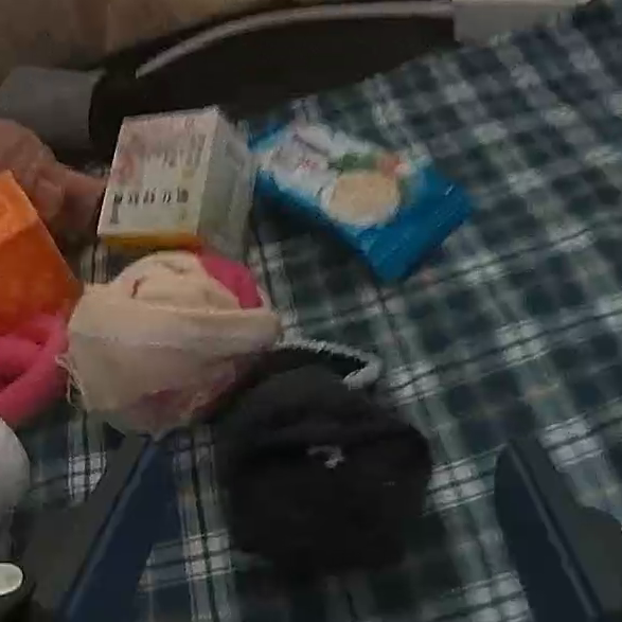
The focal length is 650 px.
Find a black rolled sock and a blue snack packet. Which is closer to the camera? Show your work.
Black rolled sock: pixel (325, 478), depth ≈ 15.1 cm
Blue snack packet: pixel (362, 192), depth ≈ 25.1 cm
Compare the depths: 15.1 < 25.1
Closer to the camera: black rolled sock
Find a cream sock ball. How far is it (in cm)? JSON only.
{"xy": [173, 341], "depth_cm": 18.6}
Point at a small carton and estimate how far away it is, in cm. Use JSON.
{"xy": [176, 182], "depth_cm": 23.2}
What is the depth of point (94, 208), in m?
0.287
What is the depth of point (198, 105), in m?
0.365
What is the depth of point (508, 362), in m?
0.207
